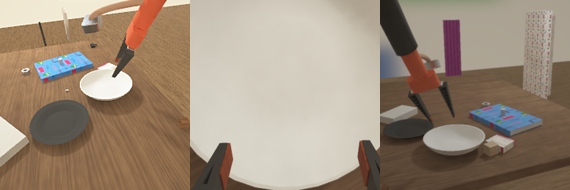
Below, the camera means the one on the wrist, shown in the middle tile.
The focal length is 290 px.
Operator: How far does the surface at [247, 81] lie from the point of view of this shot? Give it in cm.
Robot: 23.6 cm
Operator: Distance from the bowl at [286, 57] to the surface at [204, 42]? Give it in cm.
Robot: 6.4 cm
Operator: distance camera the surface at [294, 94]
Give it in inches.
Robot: 9.7 in
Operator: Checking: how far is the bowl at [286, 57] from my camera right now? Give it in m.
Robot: 0.240 m
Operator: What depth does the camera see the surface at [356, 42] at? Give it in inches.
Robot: 9.7 in
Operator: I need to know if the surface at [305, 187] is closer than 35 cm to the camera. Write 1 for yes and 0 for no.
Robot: 1
